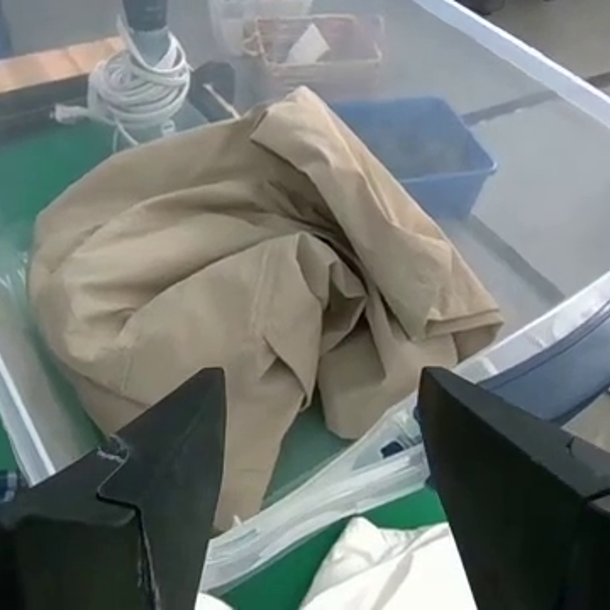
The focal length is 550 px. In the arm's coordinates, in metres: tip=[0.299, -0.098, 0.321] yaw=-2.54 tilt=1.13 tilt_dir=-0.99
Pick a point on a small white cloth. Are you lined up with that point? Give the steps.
Small white cloth: pixel (380, 568)
Spot straight below the gripper: (314, 508)
Gap right in the image ≈ 0.064 m
Gap up in the image ≈ 0.059 m, after correcting for the viewing angle (in raw pixels, the point is below the landing spot)
Image right, in the arm's axes = (cos(yaw), sin(yaw)) = (cos(-2.54), sin(-2.54)) = (-0.824, -0.566)
Image up, in the arm's axes = (-sin(yaw), cos(yaw)) = (0.566, -0.824)
Move = gap right * image right + gap up * image up = 0.064 * (-0.824, -0.566) + 0.059 * (0.566, -0.824) = (-0.019, -0.085) m
New position = tip + move = (0.299, -0.098) + (-0.019, -0.085) = (0.280, -0.183) m
Length of the move = sqrt((-0.019)^2 + (-0.085)^2) = 0.087 m
Lined up (within 0.02 m)? 0.087 >= 0.02, so no
